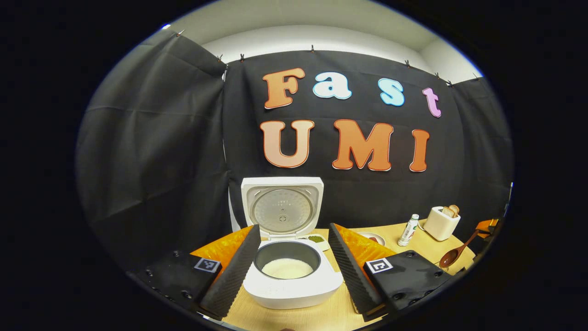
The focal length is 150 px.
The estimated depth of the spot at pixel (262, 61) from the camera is 81.1 centimetres.
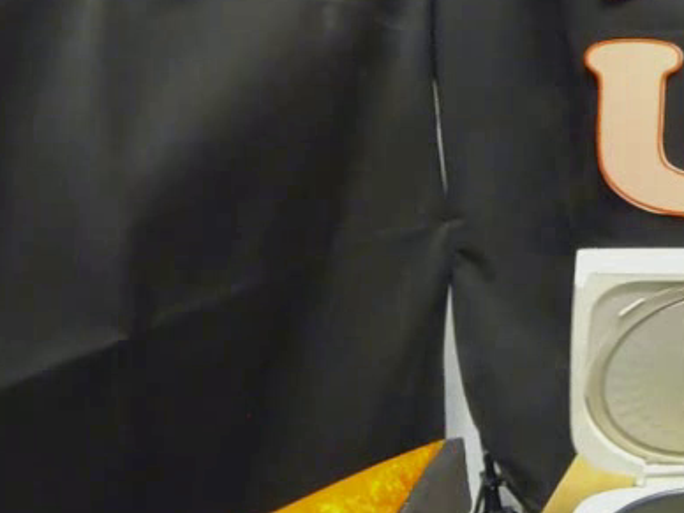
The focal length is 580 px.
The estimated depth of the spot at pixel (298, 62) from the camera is 72.3 centimetres.
